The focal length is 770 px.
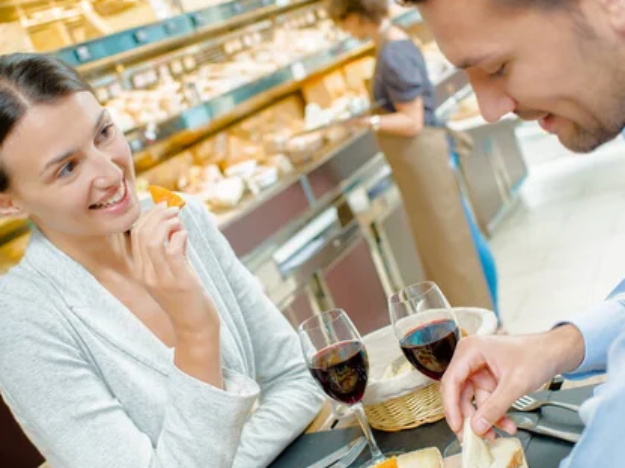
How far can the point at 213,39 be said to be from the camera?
4157mm

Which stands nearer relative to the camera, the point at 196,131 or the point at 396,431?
the point at 396,431

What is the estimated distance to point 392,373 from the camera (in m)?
1.38

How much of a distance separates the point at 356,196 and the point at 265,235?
0.83 meters

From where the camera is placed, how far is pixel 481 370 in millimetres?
1134

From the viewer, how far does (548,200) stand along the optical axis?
237 inches

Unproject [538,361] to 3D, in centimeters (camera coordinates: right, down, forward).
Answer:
(32, 18, 111)

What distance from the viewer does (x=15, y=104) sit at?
1.44m

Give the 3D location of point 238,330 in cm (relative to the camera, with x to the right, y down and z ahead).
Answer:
(-17, 22, 174)

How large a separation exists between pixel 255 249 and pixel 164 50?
116 cm

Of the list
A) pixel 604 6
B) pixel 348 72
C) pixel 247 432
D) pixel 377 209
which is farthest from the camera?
pixel 348 72

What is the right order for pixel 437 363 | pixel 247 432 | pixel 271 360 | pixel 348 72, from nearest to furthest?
pixel 437 363 → pixel 247 432 → pixel 271 360 → pixel 348 72

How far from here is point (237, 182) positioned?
145 inches

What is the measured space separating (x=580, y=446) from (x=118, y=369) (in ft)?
3.30

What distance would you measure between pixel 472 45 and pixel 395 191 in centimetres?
368

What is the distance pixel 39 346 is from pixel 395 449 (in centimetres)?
68

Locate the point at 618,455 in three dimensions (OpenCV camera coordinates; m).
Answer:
(0.28, 0.20, 0.71)

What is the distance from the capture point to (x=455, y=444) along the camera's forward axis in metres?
1.16

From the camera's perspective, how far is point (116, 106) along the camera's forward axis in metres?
3.33

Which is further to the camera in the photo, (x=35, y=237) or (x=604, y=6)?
(x=35, y=237)

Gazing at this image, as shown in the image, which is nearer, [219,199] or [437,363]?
[437,363]

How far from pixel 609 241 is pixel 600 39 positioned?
4165mm

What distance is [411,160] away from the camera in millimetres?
3892
